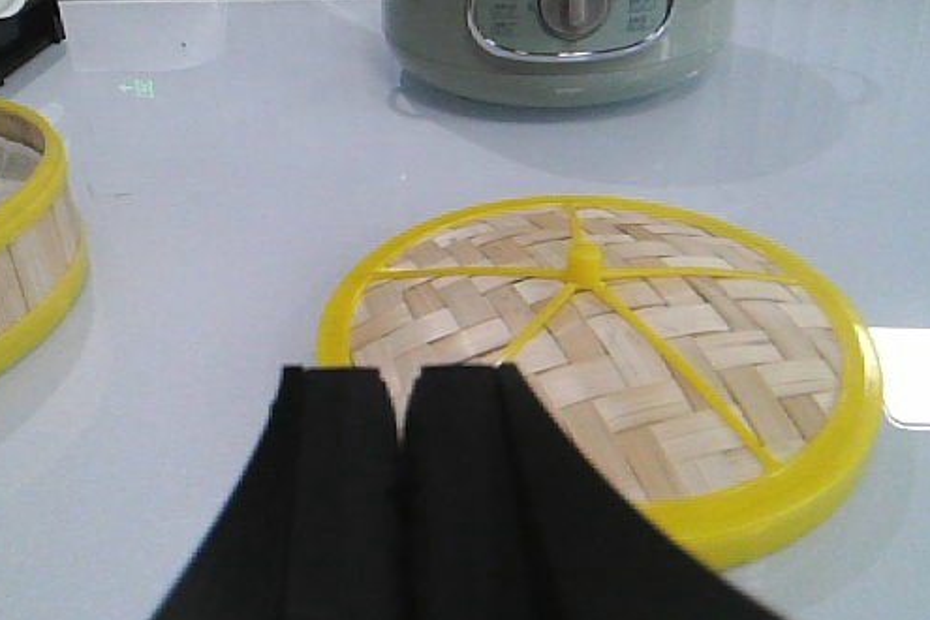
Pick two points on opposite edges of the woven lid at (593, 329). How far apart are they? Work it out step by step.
Actual span ≈ 21.3 cm
Edges: (404, 235), (861, 462)
Apparent span = √((861 − 404)² + (462 − 235)²) = 510 px
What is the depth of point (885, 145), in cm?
54.9
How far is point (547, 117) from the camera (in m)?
0.609
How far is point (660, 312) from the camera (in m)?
0.354
